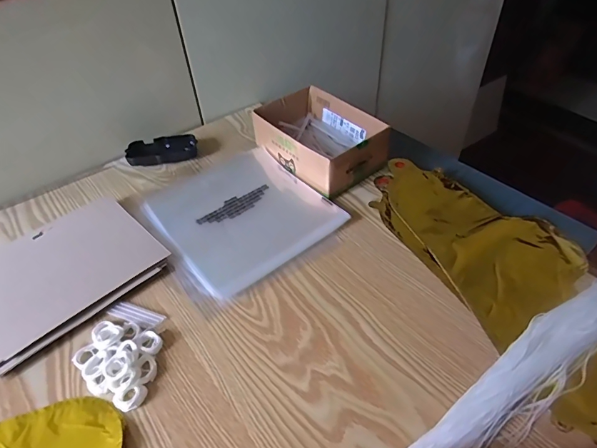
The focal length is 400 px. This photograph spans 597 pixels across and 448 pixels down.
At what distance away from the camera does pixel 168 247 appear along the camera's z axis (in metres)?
0.517

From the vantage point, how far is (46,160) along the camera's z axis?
68.2 cm

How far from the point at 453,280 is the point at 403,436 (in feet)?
0.626

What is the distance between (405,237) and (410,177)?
0.123 meters

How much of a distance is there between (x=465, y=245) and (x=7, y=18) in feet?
2.367

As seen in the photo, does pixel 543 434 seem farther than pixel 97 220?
No

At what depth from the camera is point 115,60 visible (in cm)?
66.4

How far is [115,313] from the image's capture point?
17.70 inches

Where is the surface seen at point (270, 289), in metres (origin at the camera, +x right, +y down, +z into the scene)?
(-0.033, 0.078, 0.470)

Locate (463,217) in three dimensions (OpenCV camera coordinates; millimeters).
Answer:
(223, -8, 541)

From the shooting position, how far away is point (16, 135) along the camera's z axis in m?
0.656

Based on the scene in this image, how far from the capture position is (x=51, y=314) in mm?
443

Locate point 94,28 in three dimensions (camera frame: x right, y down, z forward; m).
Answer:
(-0.320, -0.307, 0.627)

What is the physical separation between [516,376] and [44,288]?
51.2cm

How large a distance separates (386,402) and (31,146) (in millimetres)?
674

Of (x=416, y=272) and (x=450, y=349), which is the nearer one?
(x=450, y=349)

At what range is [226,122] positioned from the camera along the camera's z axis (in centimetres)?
75.5

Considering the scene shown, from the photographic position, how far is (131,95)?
70.1cm

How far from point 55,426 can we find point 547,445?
0.439 meters

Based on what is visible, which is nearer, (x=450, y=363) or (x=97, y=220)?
(x=450, y=363)

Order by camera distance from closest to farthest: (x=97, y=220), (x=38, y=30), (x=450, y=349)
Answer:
(x=450, y=349), (x=97, y=220), (x=38, y=30)

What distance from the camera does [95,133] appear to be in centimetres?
70.9

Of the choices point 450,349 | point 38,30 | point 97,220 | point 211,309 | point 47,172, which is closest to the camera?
point 450,349
